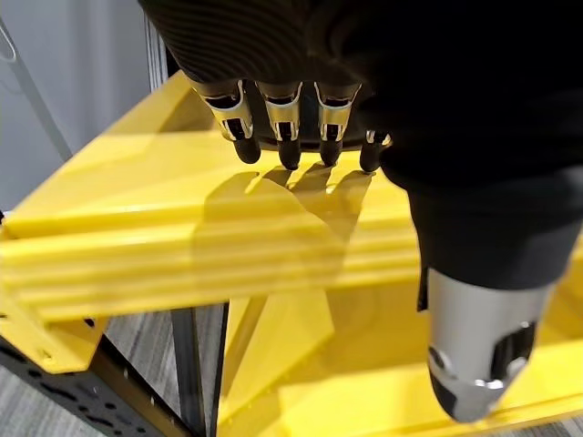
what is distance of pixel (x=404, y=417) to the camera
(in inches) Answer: Around 14.4 inches.
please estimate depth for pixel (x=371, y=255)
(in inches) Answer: Around 5.7 inches.
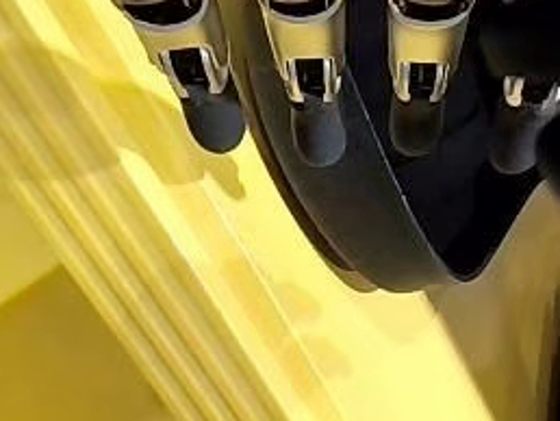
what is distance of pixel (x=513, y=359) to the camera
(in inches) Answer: Around 13.1 inches.
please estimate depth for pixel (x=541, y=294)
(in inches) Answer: Around 15.1 inches.
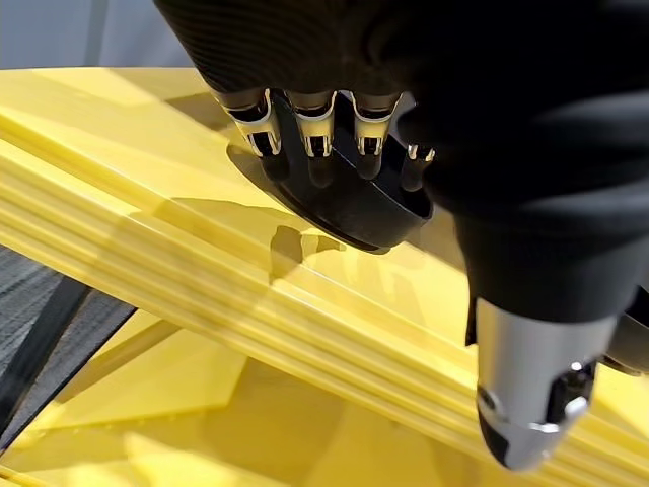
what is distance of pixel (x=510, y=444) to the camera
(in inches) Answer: Around 2.8 inches.
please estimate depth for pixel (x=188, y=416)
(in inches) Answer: Around 15.3 inches.
